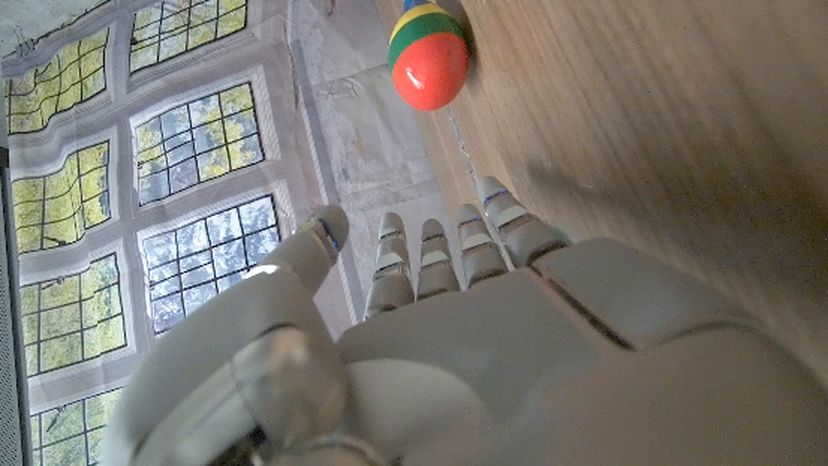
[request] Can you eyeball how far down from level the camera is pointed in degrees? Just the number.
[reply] 1
